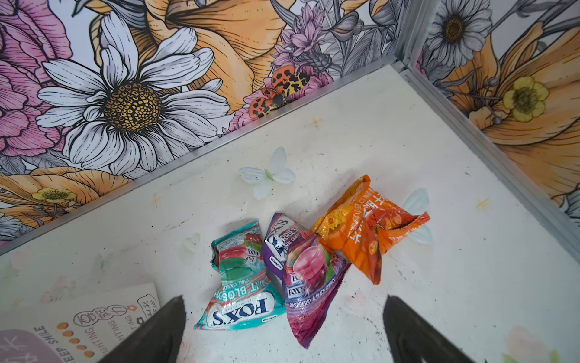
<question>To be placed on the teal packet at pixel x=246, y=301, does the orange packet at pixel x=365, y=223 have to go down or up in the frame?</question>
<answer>Down.</answer>
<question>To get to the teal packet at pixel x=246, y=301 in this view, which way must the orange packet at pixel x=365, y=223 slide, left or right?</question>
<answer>Left.</answer>
